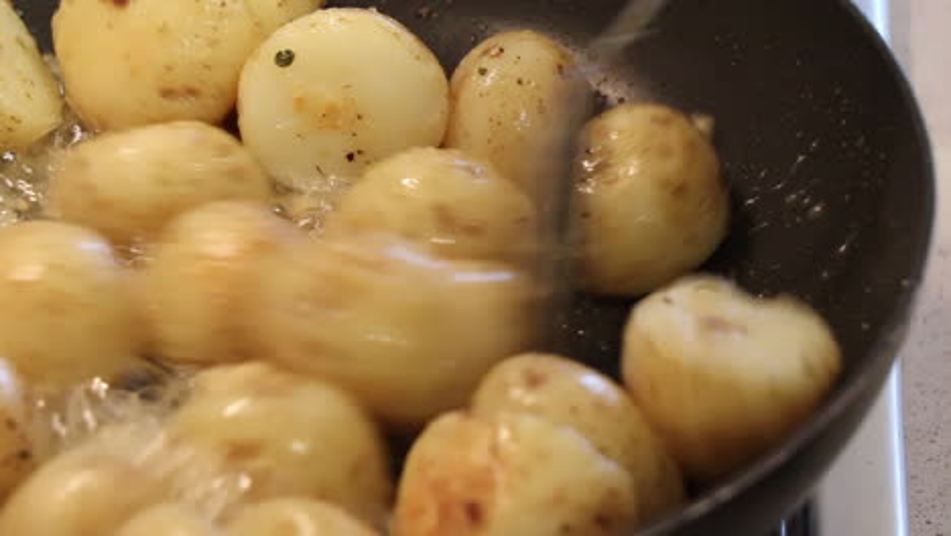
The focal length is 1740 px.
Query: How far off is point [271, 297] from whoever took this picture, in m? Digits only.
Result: 0.40
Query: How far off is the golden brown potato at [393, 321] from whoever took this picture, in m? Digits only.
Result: 0.38
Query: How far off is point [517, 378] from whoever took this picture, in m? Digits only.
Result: 0.37
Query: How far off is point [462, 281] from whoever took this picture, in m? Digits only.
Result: 0.39
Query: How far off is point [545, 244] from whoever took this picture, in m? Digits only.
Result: 0.43
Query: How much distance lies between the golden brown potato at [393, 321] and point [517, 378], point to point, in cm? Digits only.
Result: 3
